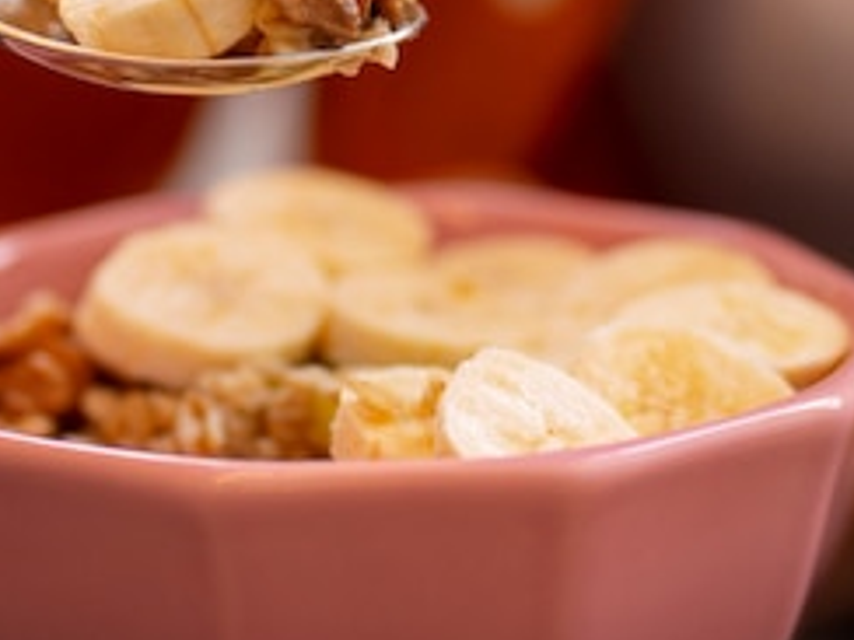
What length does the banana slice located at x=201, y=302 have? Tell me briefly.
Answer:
I'd say 3.2 centimetres.
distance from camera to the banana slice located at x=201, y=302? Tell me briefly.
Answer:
Its depth is about 47.1 centimetres.
